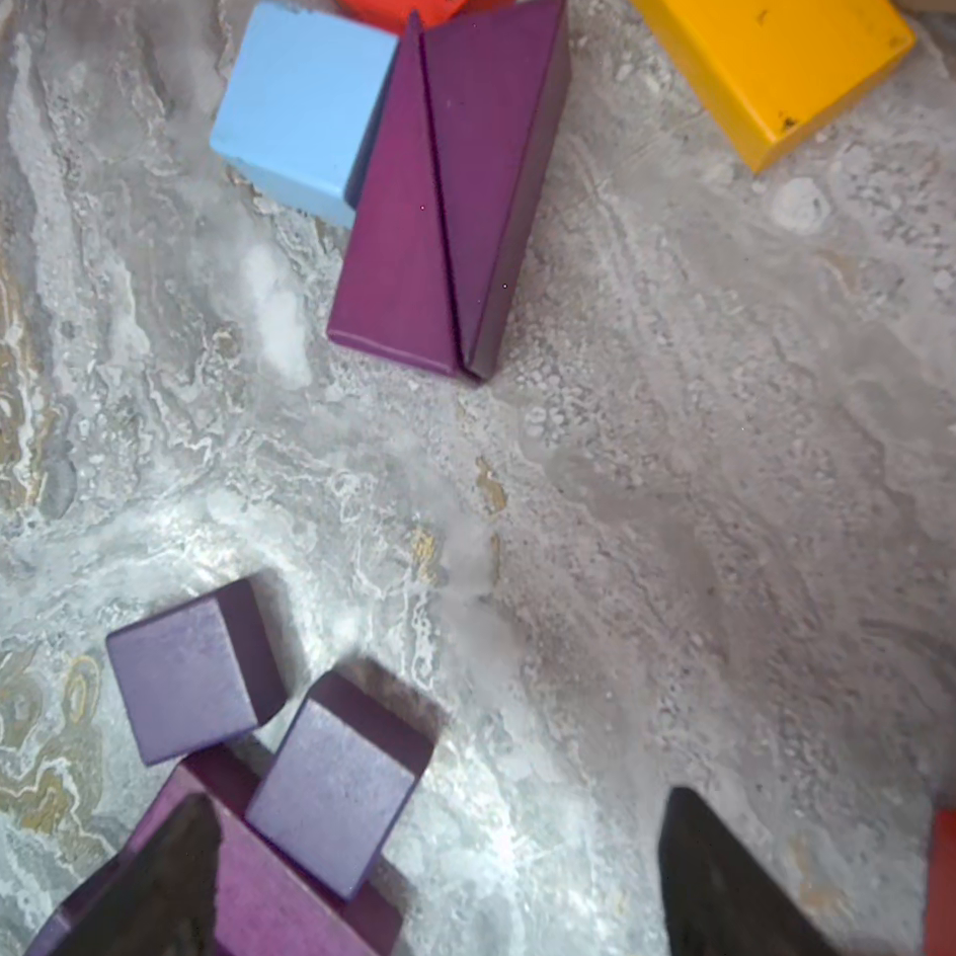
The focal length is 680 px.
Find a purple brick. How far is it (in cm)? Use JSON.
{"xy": [194, 663], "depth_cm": 15.0}
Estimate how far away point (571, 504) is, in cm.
14.7
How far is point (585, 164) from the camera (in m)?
0.147
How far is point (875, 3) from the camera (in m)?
0.121
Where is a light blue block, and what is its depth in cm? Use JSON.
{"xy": [309, 72], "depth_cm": 12.9}
